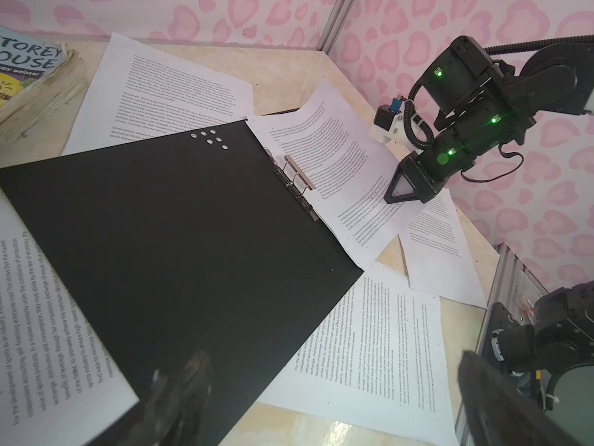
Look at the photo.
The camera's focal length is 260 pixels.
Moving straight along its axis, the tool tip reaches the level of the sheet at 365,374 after 15 centimeters.
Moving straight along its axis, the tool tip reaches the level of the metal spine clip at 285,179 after 33 centimeters.
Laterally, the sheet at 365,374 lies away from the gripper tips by 4 centimeters to the right.
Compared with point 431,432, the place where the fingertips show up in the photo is higher.
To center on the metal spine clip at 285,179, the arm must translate left.
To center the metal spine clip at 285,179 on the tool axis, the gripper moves 7 centimeters to the left and 5 centimeters down.
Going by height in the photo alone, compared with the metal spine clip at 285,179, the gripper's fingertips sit lower.
